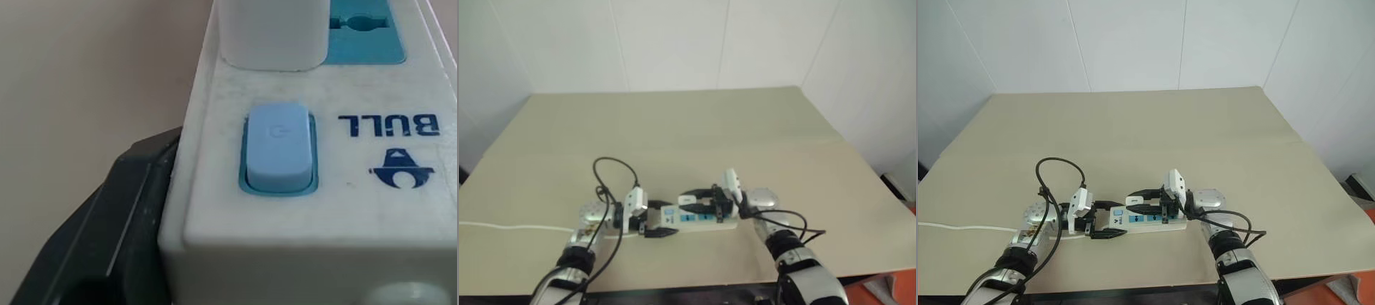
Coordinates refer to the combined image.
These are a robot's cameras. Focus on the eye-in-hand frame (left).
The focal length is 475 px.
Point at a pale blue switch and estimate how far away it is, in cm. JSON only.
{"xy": [277, 147], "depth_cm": 7.7}
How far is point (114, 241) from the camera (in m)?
0.064
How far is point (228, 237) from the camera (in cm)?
6.8
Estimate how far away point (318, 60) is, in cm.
9.5
